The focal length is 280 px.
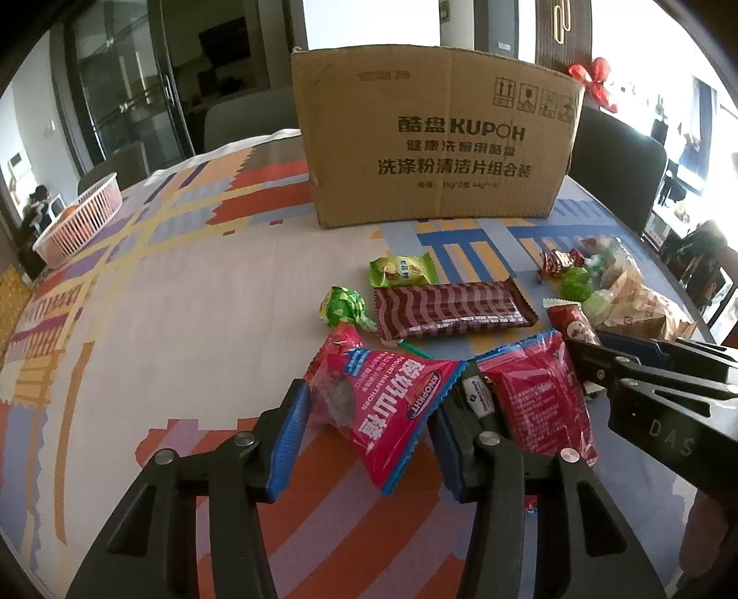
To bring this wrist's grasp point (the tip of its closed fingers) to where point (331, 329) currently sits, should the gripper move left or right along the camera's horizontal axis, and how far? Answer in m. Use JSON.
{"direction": "left", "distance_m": 0.020}

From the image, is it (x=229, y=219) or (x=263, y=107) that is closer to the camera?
(x=229, y=219)

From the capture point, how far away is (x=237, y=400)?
0.140 metres

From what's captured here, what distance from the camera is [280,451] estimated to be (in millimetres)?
73

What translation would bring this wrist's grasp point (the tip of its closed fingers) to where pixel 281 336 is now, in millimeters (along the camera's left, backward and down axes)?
(50, -35, -21)

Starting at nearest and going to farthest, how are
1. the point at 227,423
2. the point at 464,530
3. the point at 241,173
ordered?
1. the point at 464,530
2. the point at 227,423
3. the point at 241,173

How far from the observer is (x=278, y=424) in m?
0.083

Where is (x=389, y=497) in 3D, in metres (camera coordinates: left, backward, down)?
(-0.010, -0.106, 0.081)

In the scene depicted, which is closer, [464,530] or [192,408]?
[464,530]

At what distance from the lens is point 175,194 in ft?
1.173

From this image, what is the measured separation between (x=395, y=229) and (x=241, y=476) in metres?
0.208

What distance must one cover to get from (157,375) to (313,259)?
0.468 feet

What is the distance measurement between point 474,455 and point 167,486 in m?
0.085

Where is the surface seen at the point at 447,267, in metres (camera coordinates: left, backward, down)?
(-0.058, -0.194, -0.032)

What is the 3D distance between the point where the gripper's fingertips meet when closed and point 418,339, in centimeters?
4.4

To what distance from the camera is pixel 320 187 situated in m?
0.198

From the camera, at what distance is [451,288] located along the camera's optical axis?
0.551ft

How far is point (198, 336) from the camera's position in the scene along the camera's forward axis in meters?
0.169

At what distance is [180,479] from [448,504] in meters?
0.106

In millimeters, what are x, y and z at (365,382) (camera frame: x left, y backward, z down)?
(0, -110, 27)

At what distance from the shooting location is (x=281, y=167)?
0.350 m

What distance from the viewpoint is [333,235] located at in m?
0.226

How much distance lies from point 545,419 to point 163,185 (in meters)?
0.646

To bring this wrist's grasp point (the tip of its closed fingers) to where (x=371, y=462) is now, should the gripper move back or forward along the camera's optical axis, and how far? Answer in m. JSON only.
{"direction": "back", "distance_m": 0.039}

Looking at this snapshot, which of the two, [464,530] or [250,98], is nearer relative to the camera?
[464,530]

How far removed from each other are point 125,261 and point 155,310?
145 millimetres

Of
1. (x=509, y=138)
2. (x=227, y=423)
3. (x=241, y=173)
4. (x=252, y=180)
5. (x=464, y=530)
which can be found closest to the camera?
(x=464, y=530)
